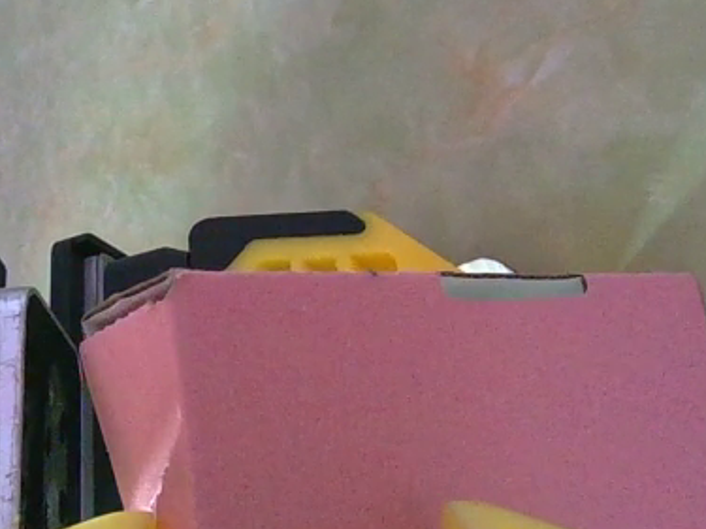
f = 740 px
1. What's the distance between the surface at column 701, row 490 and the broad pink panel located at column 433, row 403?
Options: 13.3 cm | 6.6 cm | 26.8 cm
6.6 cm
2. Is it the case that the surface at column 364, row 81 is closer to the camera than the broad pink panel located at column 433, row 403?
Options: No | Yes
No
3. Which is farther away in this picture, the surface at column 272, row 345 or the surface at column 89, row 63?
Options: the surface at column 89, row 63 | the surface at column 272, row 345
the surface at column 89, row 63
4. I'm trying to figure out if the surface at column 701, row 490 or the surface at column 586, row 89 is closer to the camera. Which?
Options: the surface at column 701, row 490 | the surface at column 586, row 89
the surface at column 701, row 490
5. How far back from the lens is the surface at column 633, row 27?
Options: 4.9 cm | 17.3 cm | 7.4 cm | 11.3 cm
17.3 cm
6. Please verify whether the lens is less than 9 cm from the surface at column 631, row 68.
Options: Yes | No
No
